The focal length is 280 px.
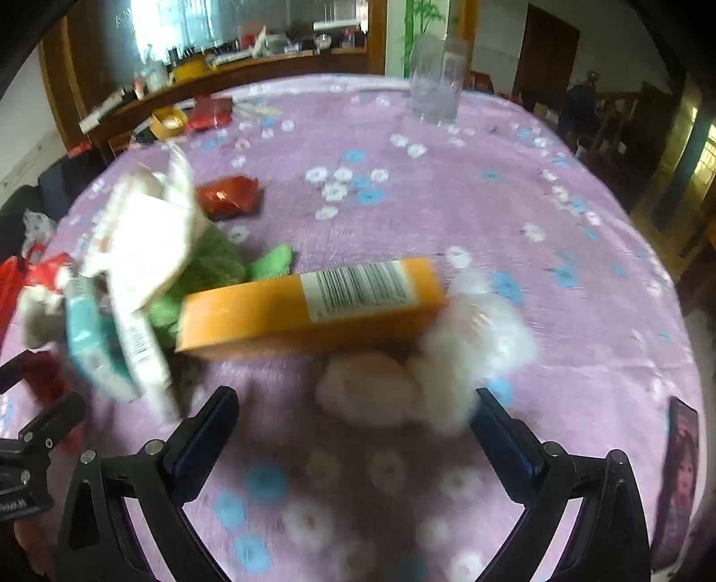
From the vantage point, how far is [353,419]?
0.416 feet

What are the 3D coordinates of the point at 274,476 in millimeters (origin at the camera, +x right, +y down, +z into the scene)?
(-38, 80, 111)

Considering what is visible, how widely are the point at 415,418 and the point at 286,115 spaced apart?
44.5 centimetres

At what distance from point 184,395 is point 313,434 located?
0.259ft

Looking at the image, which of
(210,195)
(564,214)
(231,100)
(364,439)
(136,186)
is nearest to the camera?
(136,186)

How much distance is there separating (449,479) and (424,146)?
33.2 centimetres

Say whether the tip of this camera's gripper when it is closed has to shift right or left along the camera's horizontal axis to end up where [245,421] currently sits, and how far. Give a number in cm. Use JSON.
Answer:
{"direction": "left", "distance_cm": 5.6}

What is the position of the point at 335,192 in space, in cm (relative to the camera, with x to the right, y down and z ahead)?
(-1.5, -10.2, 22.5)

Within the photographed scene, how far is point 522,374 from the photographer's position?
13.5 cm

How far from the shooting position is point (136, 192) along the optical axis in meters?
0.076

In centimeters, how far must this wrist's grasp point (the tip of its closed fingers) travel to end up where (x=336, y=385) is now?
1.1

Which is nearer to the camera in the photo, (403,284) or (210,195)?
(403,284)

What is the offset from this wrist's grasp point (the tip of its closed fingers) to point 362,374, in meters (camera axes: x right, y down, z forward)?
(0.004, -0.004, 0.007)

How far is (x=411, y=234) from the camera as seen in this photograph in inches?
7.65

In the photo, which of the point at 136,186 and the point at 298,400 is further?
the point at 298,400

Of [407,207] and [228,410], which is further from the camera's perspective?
[407,207]

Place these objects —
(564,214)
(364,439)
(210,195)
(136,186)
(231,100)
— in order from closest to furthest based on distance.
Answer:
(136,186)
(364,439)
(210,195)
(564,214)
(231,100)

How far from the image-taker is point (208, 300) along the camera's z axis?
0.098 m

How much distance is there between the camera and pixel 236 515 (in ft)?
0.321

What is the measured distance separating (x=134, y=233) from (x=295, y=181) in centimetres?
18.6

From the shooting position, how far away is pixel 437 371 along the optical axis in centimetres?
13.8

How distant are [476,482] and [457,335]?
0.082 meters

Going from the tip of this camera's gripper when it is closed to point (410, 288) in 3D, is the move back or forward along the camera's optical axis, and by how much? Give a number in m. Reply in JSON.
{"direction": "back", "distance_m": 0.025}

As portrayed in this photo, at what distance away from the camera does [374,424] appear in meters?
0.125

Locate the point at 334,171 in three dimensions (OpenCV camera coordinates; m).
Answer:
(-0.018, -0.135, 0.245)

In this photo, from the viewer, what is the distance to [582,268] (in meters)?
0.180

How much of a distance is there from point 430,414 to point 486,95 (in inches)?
27.06
